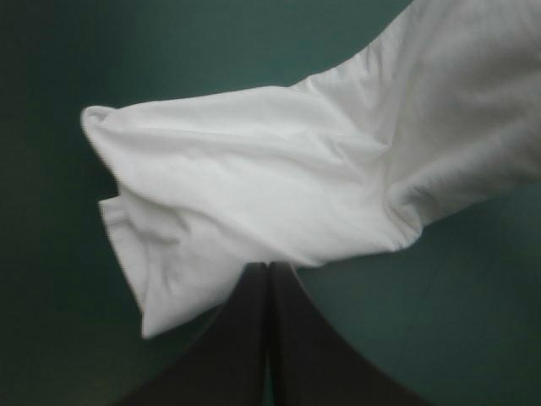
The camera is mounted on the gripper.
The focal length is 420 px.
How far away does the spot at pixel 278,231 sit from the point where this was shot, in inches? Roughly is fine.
12 in.
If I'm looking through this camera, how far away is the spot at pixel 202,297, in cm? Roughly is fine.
Somewhere near 30 cm.
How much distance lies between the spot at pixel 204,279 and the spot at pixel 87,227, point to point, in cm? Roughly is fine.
Best guess: 11 cm.
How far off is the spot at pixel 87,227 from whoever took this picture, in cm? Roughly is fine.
Depth: 33 cm.
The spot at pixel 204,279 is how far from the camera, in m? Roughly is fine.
0.29 m or so.
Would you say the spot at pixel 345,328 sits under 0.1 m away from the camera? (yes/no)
no
